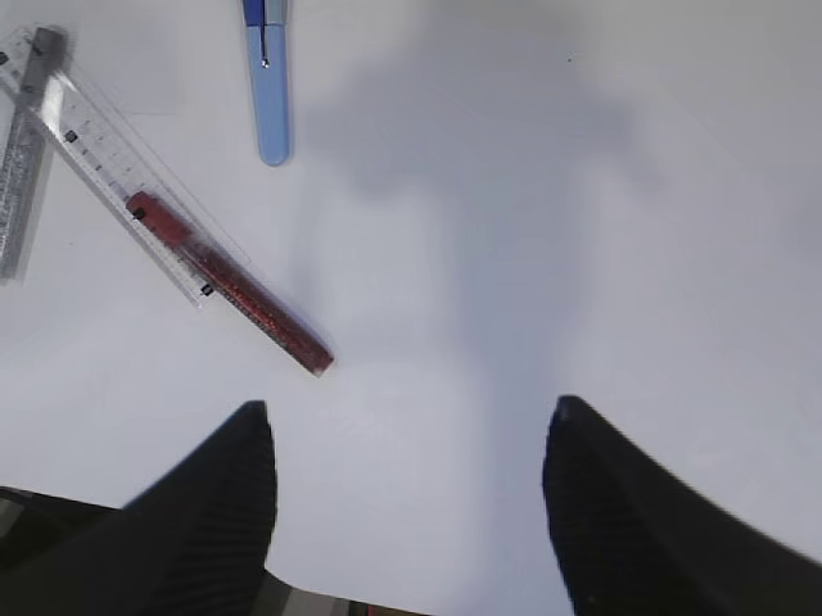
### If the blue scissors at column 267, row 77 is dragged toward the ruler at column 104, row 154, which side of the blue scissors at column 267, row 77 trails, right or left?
Right.

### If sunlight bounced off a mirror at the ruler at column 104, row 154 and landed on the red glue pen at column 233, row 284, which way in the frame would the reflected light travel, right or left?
Right.

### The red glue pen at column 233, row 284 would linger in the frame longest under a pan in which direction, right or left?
Left.

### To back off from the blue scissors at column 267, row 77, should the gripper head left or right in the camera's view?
Right.

